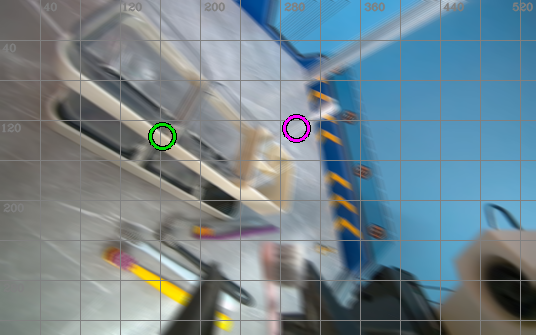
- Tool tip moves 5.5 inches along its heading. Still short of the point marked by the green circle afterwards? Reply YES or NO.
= NO
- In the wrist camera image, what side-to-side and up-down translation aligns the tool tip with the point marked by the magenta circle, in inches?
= right by 1.6 and up by 1.0
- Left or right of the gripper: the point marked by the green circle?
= left
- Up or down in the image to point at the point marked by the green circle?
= up
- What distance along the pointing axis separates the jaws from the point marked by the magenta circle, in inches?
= 6.0
